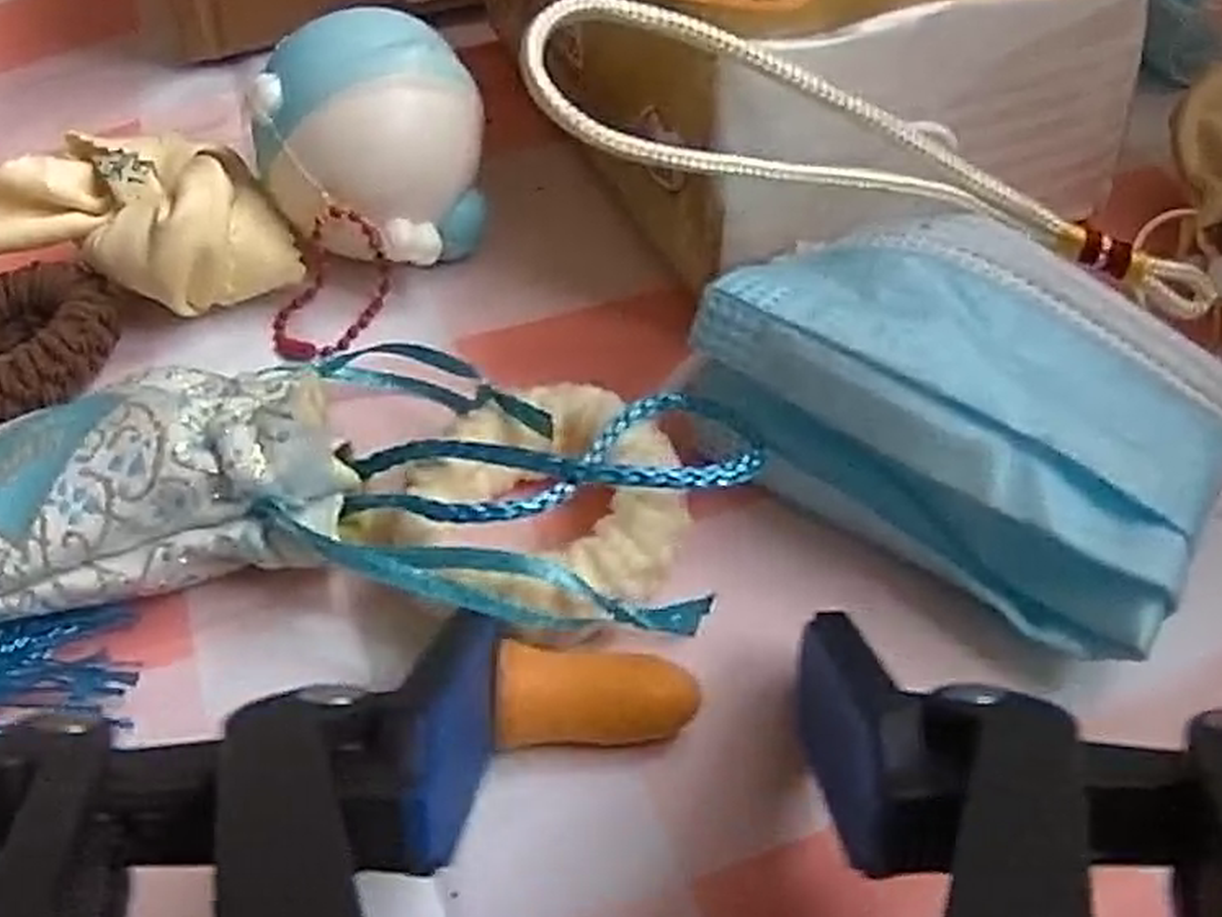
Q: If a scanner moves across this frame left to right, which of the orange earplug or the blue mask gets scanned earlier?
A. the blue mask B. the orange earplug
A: B
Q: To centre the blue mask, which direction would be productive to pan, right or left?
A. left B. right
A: B
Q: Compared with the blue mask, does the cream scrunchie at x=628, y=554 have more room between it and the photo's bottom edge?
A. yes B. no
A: B
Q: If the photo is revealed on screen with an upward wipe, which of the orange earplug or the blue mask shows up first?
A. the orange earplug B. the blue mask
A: A
